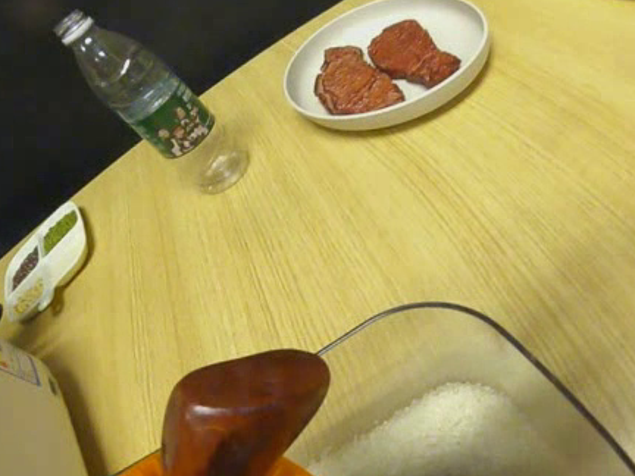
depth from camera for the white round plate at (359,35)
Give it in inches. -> Approx. 17.9 in
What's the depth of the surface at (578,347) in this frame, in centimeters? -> Approx. 21.4 cm
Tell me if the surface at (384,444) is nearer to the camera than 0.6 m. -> Yes
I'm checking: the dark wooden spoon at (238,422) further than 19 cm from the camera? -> No
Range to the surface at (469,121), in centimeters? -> Approx. 33.9 cm
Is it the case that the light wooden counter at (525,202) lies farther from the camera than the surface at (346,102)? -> No
